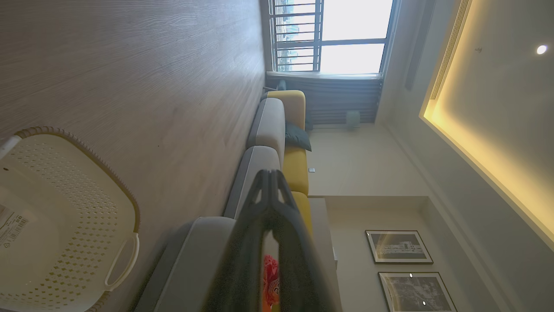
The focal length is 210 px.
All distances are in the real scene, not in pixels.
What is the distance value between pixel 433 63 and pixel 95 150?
13.422 feet

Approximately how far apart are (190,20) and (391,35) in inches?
150.65

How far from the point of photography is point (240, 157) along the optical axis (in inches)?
75.60

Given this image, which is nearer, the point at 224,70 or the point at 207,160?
the point at 207,160

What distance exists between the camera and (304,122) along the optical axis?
10.545ft

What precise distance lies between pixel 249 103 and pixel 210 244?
1.803 m

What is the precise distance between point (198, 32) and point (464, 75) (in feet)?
11.265

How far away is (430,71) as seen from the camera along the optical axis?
3.206m

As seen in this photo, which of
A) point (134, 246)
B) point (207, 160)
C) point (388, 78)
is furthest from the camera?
point (388, 78)

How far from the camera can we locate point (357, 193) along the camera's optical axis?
2739mm

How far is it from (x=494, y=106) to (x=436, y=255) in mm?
1881

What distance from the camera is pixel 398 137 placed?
12.964 feet

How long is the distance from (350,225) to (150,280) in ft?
8.675

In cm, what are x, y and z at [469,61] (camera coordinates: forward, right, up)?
(266.5, 257.7, 115.4)

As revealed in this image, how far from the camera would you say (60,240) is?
41.6 cm

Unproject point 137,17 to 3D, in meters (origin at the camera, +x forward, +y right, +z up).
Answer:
(0.669, -0.447, 0.428)

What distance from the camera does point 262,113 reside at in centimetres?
255.4

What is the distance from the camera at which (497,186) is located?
208.5 centimetres

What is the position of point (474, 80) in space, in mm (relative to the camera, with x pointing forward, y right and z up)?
(2616, 2582, 878)

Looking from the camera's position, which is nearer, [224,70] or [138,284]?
[138,284]

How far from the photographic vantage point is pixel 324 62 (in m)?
4.068

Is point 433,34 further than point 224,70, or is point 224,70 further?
point 433,34

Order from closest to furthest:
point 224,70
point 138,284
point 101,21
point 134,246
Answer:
1. point 134,246
2. point 101,21
3. point 138,284
4. point 224,70
